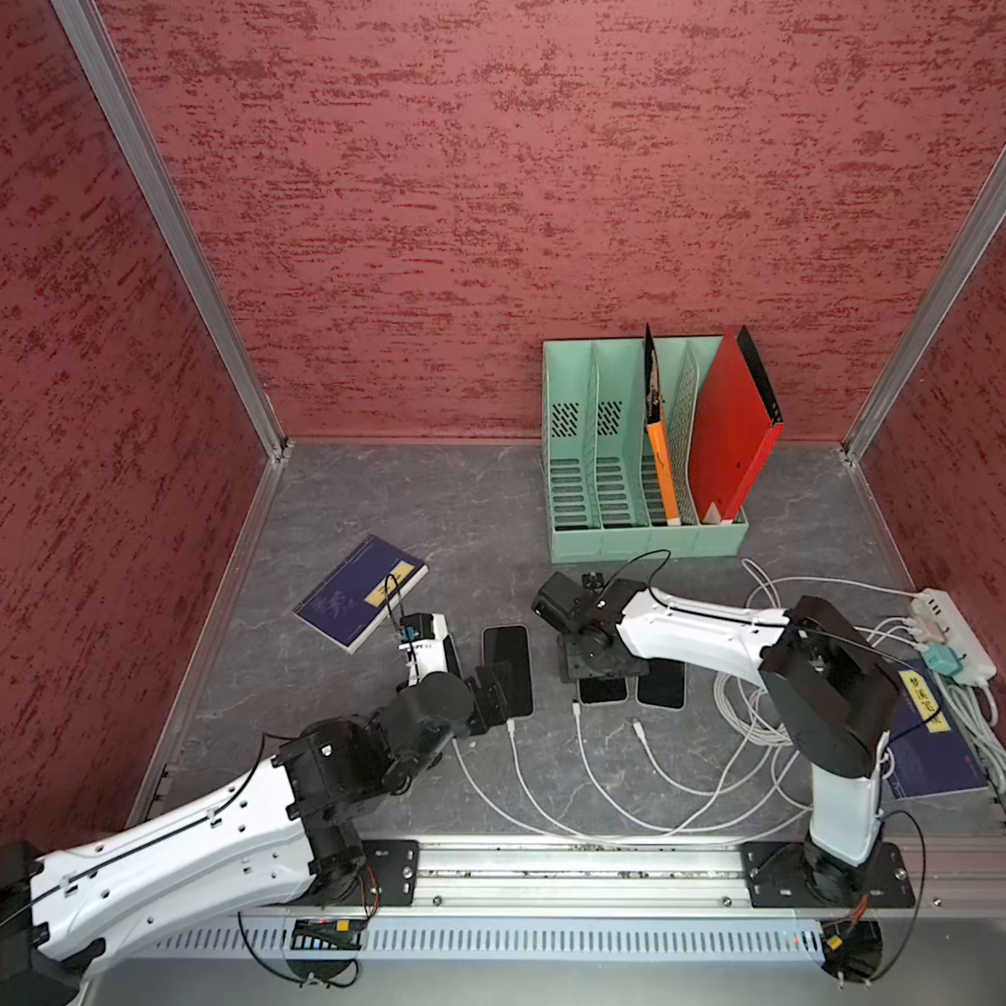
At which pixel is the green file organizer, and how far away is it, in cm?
(604, 492), 115.4 cm
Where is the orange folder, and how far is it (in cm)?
(652, 383), 90.0 cm
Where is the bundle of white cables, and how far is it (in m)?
(898, 640), 0.924 m
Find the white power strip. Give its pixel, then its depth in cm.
(977, 667), 90.0 cm
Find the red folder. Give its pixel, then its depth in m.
(729, 421), 0.997 m
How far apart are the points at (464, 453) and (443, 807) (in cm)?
64.9
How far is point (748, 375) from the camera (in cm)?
89.5
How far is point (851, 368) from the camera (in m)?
1.128
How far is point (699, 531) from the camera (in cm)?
100.4
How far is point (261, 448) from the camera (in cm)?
123.8
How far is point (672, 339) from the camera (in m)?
1.052
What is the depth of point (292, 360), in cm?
112.0
